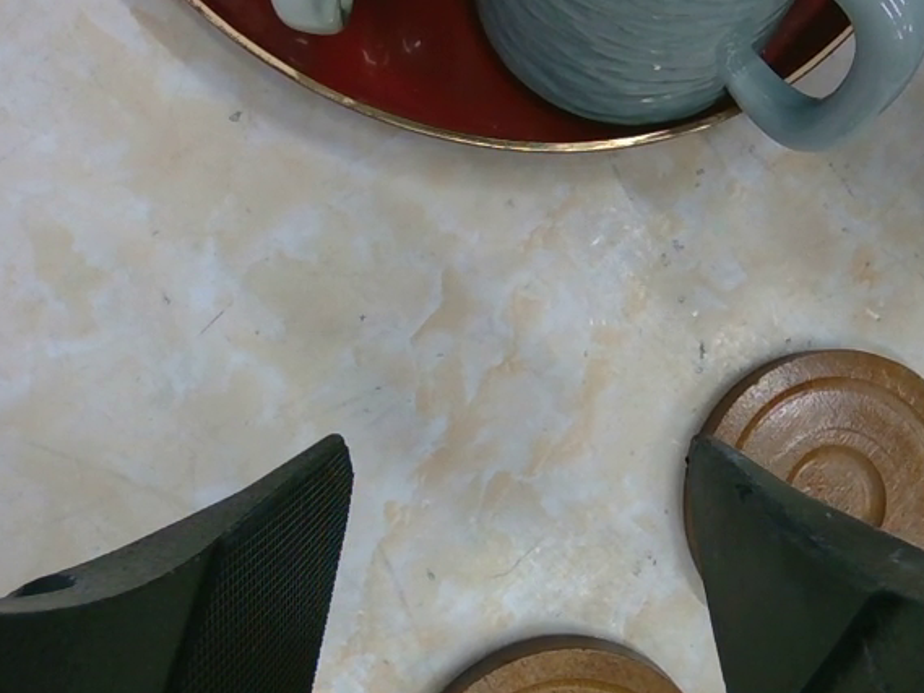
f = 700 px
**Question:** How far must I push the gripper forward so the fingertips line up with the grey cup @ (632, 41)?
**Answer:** 0.105 m.

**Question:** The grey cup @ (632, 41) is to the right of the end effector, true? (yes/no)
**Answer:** Yes.

